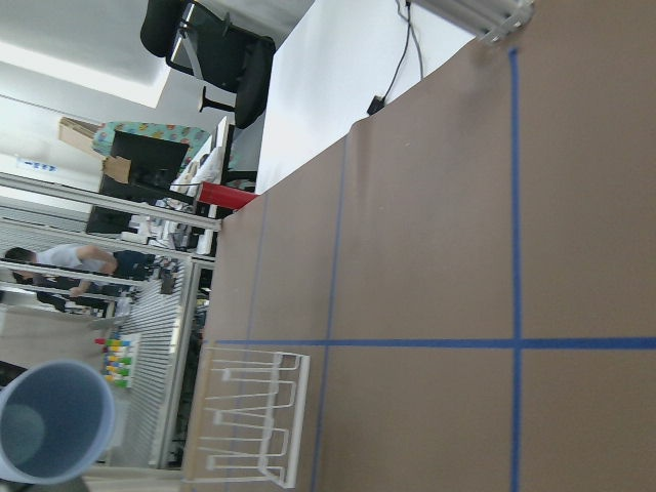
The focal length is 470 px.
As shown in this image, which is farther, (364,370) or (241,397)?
(241,397)

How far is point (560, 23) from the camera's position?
1.712 ft

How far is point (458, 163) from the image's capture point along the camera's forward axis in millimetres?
629

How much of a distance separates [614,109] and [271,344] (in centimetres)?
80.4

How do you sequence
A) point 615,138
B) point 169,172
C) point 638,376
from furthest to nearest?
point 169,172 → point 615,138 → point 638,376

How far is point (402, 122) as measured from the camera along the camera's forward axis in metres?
0.762

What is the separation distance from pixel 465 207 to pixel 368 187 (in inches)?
9.76

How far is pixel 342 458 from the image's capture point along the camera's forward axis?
729 mm

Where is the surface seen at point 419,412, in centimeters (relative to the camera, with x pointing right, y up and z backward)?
(11.7, -21.5, -60.4)

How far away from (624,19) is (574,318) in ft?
0.962

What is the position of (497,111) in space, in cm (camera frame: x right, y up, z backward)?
(20.9, 16.4, -58.2)

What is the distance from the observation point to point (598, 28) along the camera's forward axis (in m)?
0.480

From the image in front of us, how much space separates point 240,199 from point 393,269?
2.777 feet

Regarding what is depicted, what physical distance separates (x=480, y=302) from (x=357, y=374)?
269mm

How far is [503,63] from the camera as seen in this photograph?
587mm

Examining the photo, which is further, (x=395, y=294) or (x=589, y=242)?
(x=395, y=294)

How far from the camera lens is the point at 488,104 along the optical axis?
0.599 m

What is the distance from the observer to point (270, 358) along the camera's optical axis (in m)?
1.039

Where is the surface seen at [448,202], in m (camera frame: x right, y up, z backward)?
(0.160, 0.056, -0.631)

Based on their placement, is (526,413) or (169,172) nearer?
(526,413)

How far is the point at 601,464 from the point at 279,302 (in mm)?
743

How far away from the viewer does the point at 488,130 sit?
590 millimetres

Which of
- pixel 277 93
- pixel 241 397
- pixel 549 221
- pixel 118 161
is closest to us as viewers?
pixel 549 221
